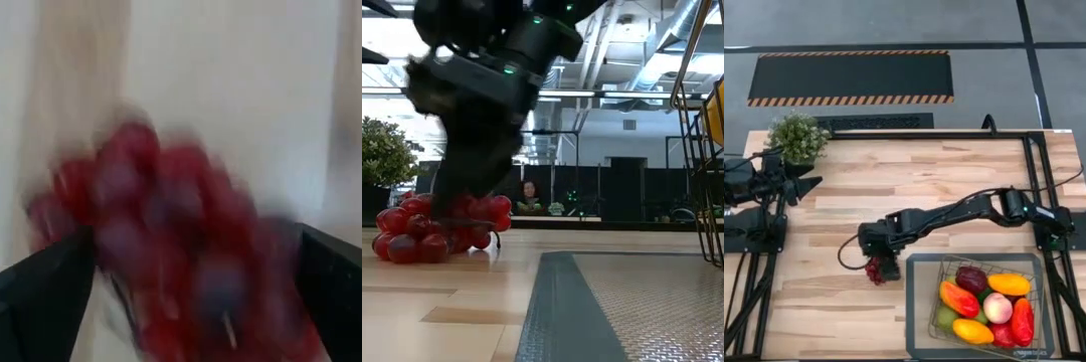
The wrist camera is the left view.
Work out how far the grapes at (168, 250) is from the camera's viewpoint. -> 4.0 in
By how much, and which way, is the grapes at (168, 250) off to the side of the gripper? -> Left 0.3 in
